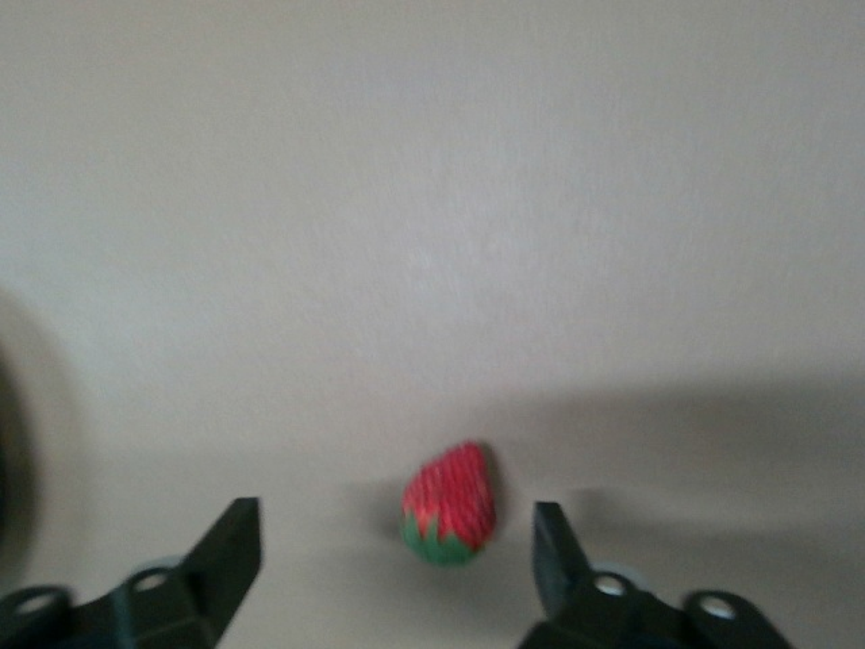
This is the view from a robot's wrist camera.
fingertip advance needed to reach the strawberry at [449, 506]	1.0 cm
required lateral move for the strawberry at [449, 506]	Right
